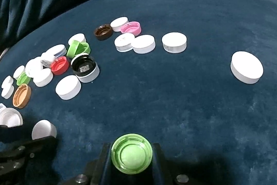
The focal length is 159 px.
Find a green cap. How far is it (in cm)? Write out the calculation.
Location: (132, 157)
Edge pixels: (132, 133), (132, 174)
Size in pixels = 174 - 133 = 41 px
Real size ≈ 3.0 cm
Depth = focal length × real size / size in pixels = 159 × 3.0 / 41 = 11.6 cm
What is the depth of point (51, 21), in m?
0.361
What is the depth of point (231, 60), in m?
0.151
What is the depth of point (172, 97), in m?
0.149
